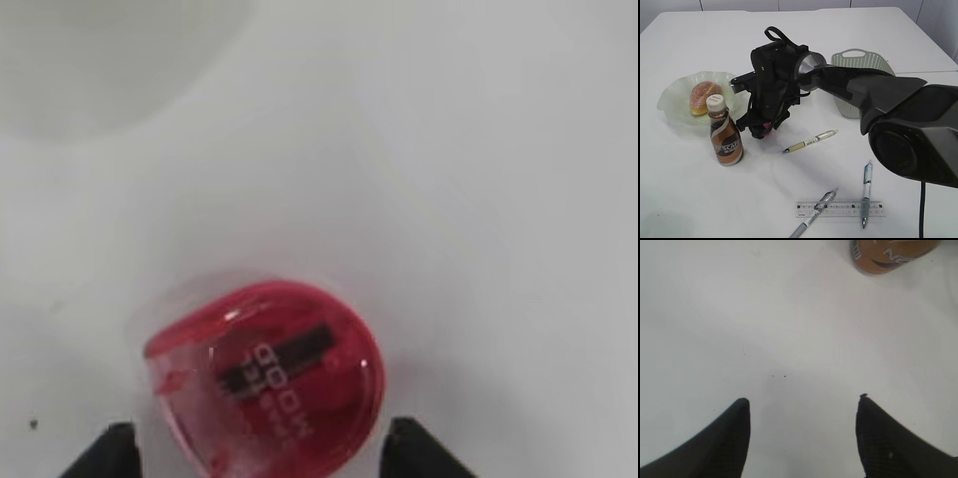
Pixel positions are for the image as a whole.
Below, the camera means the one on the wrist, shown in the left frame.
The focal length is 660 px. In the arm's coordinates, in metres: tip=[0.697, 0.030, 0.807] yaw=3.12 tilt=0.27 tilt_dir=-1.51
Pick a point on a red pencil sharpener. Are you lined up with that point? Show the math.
Red pencil sharpener: pixel (267, 388)
Going straight down, the gripper lands at: (256, 440)
Gap right in the image ≈ 0.002 m
Gap up in the image ≈ 0.010 m
Image right, in the arm's axes = (cos(yaw), sin(yaw)) = (cos(3.12), sin(3.12)) = (-1.000, 0.022)
Image up, in the arm's axes = (-sin(yaw), cos(yaw)) = (-0.022, -1.000)
Move = gap right × image right + gap up × image up = 0.002 × (-1.000, 0.022) + 0.010 × (-0.022, -1.000) = (-0.002, -0.010) m
Target = tip + move = (0.697, 0.030) + (-0.002, -0.010) = (0.695, 0.020) m
Distance to move = √((-0.002)² + (-0.010)²) = 0.010 m
Lined up (within 0.02 m)? 0.010 < 0.02, so yes
